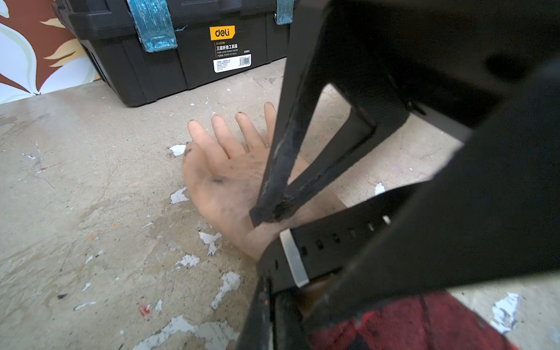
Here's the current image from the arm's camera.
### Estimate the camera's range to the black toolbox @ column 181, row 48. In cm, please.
31.3 cm.

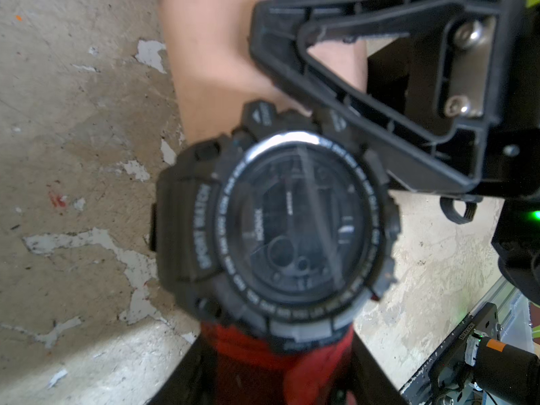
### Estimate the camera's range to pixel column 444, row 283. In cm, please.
29.7 cm.

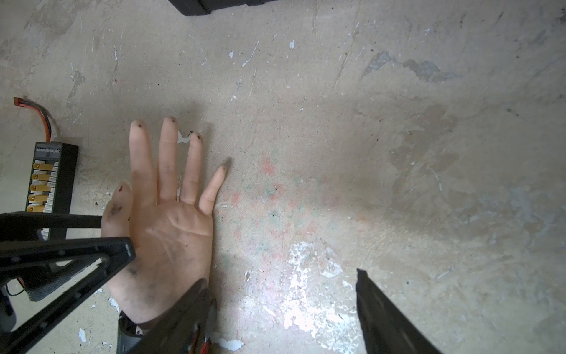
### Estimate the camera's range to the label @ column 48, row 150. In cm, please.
28.5 cm.

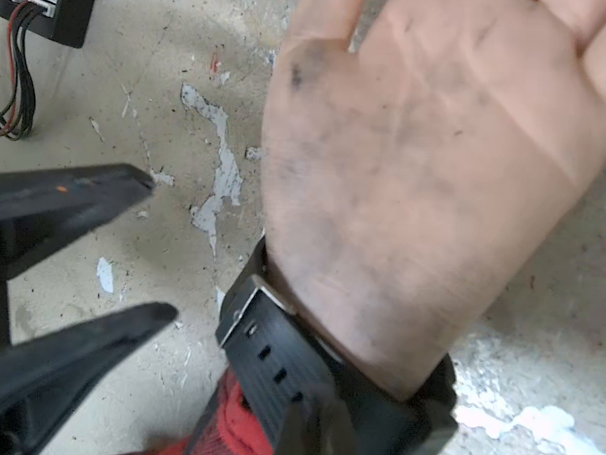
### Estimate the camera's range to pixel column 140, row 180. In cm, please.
12.4 cm.

